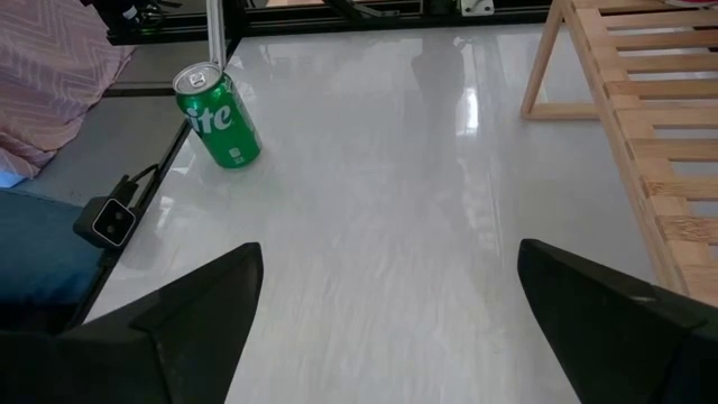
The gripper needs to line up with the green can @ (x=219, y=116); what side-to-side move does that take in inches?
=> 6.4 inches left
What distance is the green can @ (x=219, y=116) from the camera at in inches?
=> 16.3 inches
